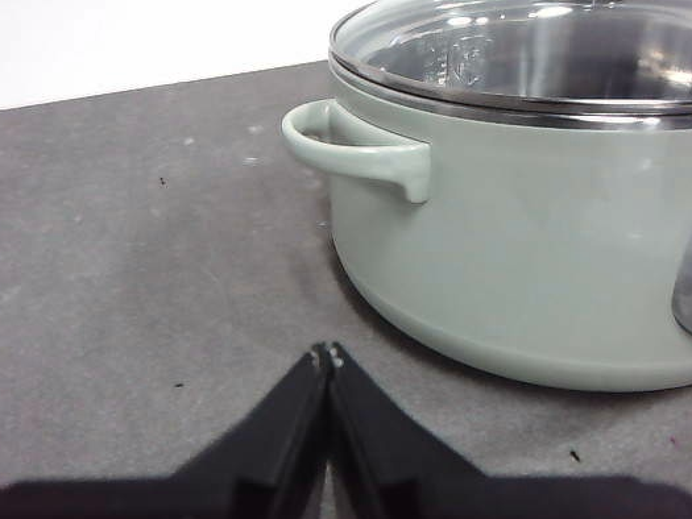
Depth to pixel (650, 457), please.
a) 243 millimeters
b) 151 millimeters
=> a
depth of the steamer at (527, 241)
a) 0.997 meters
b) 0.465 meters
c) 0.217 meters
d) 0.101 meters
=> c
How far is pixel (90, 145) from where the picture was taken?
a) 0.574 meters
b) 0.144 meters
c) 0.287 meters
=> a
